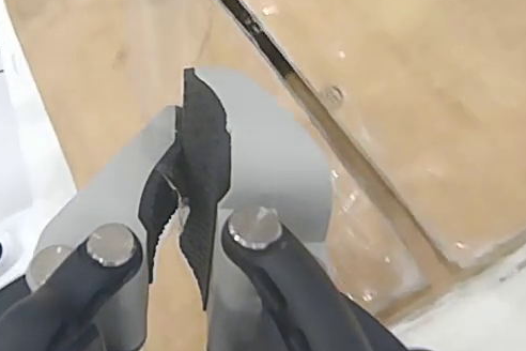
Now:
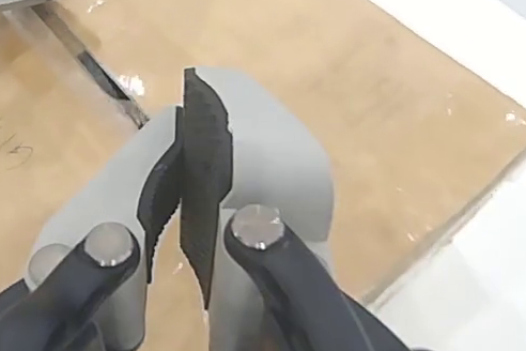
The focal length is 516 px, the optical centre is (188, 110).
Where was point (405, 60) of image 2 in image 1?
out of view
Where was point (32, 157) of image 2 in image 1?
[164, 81]
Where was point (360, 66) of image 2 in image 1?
out of view
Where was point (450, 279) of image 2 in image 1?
out of view
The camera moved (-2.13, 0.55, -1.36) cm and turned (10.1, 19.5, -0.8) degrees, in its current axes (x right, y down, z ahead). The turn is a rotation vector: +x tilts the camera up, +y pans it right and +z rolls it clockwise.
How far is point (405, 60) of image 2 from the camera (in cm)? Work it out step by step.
Match in image 1: out of view, so can't triangulate
Depth by eye ≈ 22.3 cm
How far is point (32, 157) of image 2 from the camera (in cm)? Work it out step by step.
Match in image 1: (164, 81)
Lens distortion: small
Without the rotation = (164, 81) rotated by (-10.1, -19.5, 0.8) degrees = (-24, 173)
Disparity in x = -24 - 32 = -56 px
Pixels from centre = -24 - 188 = -212 px
Depth = (focal length × move right - pixels from centre × move ahead) / disparity = (516 × (-2.13) - (-212) × (-1.36)) / (-56) = (-1099.08 - 288.32) / (-56) = -1387.4 / (-56) = 24.8 cm
